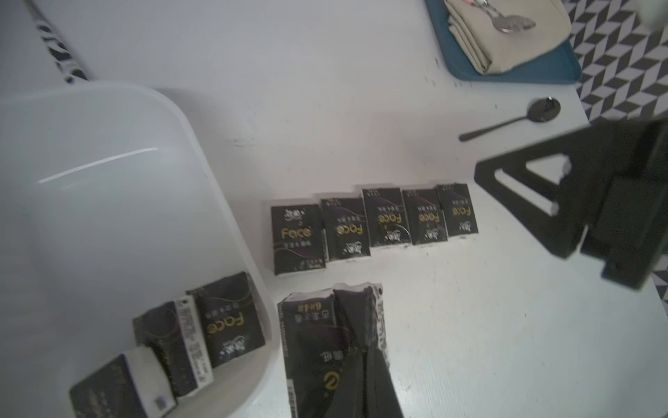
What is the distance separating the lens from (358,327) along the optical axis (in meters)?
0.098

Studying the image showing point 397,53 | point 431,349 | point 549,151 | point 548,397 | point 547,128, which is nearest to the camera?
point 549,151

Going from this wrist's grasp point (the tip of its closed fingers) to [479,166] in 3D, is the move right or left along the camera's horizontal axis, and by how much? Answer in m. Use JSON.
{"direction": "right", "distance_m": 0.103}

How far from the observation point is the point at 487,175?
0.574 ft

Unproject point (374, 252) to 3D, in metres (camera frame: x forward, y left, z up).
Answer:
(0.268, -0.034, -0.038)

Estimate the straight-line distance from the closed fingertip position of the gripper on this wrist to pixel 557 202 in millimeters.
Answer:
138

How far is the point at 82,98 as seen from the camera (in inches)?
6.81

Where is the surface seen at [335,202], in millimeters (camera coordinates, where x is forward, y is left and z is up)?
(247, 10, 14)

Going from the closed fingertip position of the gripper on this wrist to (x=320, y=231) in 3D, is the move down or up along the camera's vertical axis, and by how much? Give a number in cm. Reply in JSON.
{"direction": "up", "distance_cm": 3.6}

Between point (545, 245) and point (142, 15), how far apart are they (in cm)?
42.7

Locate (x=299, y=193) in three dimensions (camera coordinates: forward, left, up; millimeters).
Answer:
(261, 51, 24)

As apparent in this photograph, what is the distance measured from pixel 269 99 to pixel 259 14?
11.8 cm

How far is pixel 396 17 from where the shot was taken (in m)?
0.373

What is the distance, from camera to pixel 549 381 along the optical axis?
29.0 centimetres

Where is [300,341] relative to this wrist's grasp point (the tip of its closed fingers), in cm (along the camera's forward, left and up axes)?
(0.7, 2.0, -0.1)

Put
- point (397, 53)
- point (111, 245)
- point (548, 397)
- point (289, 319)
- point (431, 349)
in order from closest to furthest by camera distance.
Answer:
point (289, 319)
point (111, 245)
point (431, 349)
point (548, 397)
point (397, 53)

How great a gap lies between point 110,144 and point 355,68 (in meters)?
0.286

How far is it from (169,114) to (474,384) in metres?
0.397

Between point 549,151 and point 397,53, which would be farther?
point 397,53

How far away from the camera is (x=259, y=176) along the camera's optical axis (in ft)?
0.830

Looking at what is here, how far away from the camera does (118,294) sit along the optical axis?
0.195 m

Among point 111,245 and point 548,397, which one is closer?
point 111,245

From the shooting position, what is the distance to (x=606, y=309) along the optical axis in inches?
13.55

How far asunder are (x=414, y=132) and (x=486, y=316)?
240 millimetres

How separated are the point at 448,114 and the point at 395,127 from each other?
0.098m

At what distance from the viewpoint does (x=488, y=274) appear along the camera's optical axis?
304mm

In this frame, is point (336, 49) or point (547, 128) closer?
point (336, 49)
